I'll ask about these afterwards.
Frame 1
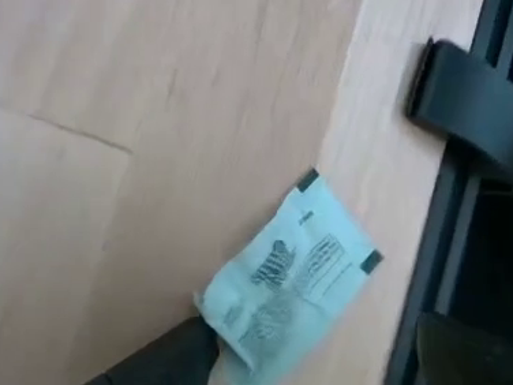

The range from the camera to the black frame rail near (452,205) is 11.4 centimetres.
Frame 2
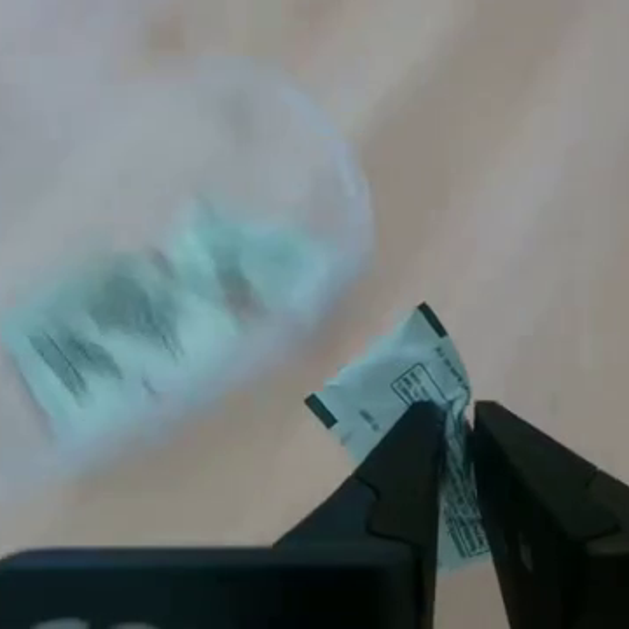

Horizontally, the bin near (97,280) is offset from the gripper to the left.
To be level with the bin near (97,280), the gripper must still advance 9.3 centimetres.
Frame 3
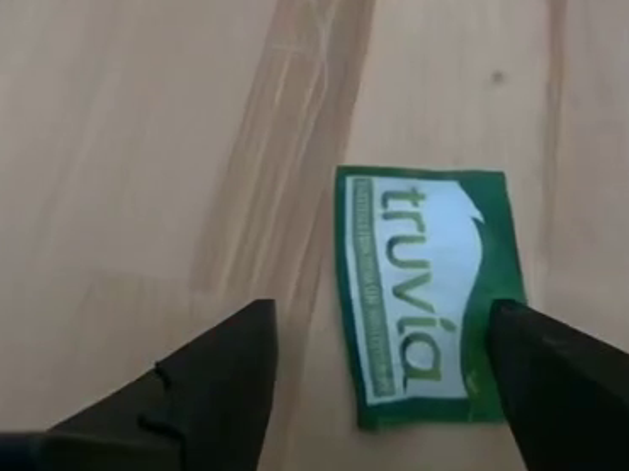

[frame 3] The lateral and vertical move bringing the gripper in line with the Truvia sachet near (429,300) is 0.9 centimetres to the right and 0.6 centimetres up.
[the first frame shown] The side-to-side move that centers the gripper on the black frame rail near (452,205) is 3.8 centimetres to the right.
